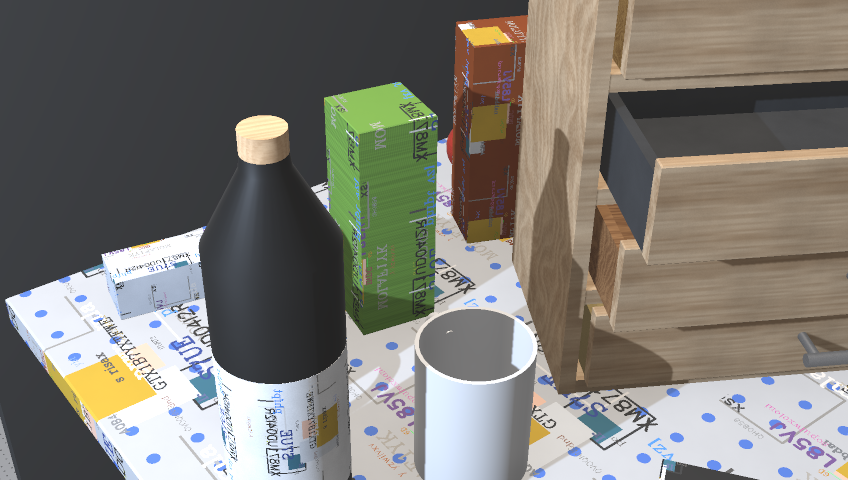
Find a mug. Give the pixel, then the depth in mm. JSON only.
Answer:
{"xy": [471, 411], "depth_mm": 764}

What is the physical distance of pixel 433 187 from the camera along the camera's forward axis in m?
0.921

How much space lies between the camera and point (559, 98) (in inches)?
33.08

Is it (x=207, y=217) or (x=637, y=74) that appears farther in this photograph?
(x=207, y=217)

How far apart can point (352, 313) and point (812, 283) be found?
0.391 meters

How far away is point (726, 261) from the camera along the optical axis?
785 mm

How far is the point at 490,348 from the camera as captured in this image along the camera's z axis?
2.749 ft

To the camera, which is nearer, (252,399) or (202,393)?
(252,399)

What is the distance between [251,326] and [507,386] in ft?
0.635

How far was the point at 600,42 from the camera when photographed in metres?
0.736

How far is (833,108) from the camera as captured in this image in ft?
2.975

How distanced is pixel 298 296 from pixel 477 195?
43.6 cm

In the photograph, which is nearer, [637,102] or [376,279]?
[637,102]

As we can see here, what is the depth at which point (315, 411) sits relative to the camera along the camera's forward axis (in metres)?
0.708

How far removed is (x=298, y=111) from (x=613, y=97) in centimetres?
53.5

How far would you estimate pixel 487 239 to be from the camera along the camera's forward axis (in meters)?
1.095

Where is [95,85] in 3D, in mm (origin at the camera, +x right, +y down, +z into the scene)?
(-319, -150, 1074)

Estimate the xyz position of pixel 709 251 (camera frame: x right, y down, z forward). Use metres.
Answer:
(0.186, 0.007, 0.721)
